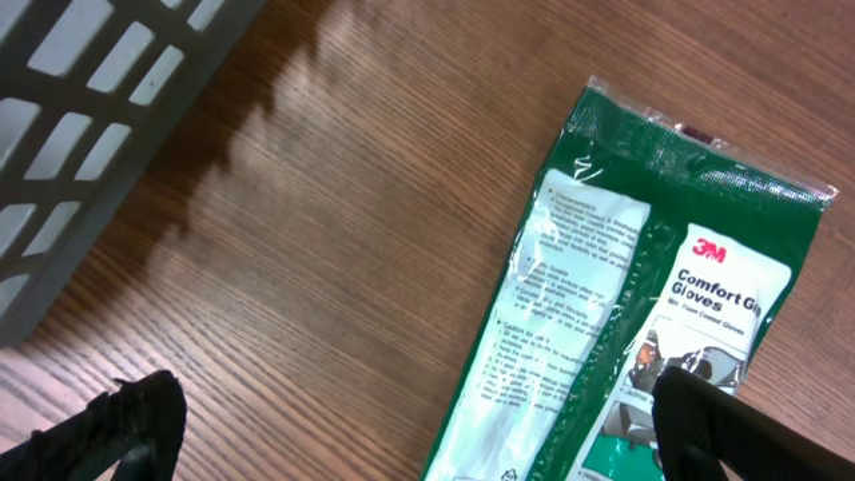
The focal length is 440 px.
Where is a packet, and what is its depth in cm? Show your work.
Pixel: (663, 239)
Edges: (502, 275), (738, 385)
Apparent size = sqrt((738 - 502)^2 + (385 - 275)^2) = 260 px
True size: about 12.8 cm
Depth = focal length * true size / apparent size = 440 * 12.8 / 260 = 21.7 cm
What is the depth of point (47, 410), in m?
0.226
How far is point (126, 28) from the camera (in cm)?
13.3
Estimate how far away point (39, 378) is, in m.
0.225
